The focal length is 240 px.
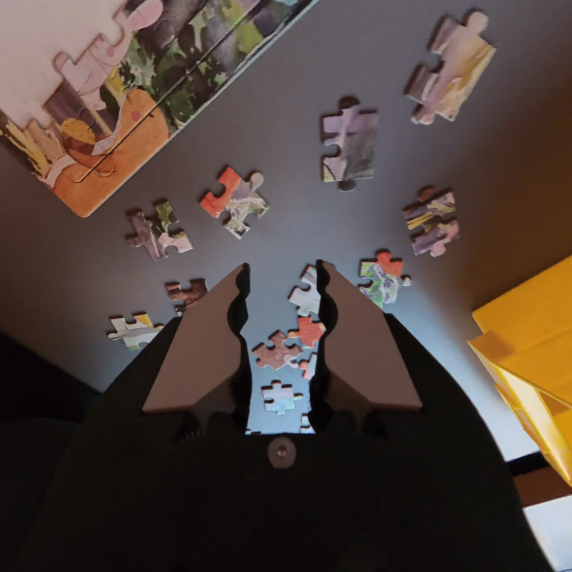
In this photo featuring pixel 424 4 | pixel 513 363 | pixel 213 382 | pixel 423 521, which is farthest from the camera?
pixel 513 363

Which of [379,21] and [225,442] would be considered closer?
[225,442]

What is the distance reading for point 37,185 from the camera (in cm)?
15.0

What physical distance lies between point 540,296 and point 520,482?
1.111 feet

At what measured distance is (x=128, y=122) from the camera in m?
0.136

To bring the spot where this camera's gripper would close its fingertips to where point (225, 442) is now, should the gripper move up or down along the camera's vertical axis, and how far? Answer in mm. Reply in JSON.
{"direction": "down", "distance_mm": 47}

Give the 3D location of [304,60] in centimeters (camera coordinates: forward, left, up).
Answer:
(12.6, -1.0, 11.8)

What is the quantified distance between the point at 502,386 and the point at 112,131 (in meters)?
0.314

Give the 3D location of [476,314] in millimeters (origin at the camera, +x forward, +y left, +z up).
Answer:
(191, -151, -22)

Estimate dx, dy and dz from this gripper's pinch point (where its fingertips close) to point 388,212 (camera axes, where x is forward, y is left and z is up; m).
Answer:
(0.009, -0.071, 0.036)

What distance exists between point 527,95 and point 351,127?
3.84 inches

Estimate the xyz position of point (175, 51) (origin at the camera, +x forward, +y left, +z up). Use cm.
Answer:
(12.3, 5.7, 12.0)

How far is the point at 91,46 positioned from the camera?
122mm

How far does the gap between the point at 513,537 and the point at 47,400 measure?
31.8 cm

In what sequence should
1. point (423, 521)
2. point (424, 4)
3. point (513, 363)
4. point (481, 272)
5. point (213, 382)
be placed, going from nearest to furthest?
1. point (423, 521)
2. point (213, 382)
3. point (424, 4)
4. point (513, 363)
5. point (481, 272)

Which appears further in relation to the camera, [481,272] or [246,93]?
[481,272]

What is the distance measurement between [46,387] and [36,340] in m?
0.046

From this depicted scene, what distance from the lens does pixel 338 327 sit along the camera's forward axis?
0.287ft

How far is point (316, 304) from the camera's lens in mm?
194

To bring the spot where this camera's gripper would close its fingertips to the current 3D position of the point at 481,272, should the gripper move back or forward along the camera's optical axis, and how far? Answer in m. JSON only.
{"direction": "forward", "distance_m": 0.029}

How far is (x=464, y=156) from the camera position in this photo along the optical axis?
14.7 cm

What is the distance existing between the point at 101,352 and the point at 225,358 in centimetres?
20.2

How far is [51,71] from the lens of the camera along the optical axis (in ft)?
0.412

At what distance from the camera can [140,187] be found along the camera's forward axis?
15.2cm

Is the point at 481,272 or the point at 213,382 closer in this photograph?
the point at 213,382

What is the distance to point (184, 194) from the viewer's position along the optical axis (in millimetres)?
155

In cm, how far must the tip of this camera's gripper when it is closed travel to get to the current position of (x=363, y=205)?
6.7
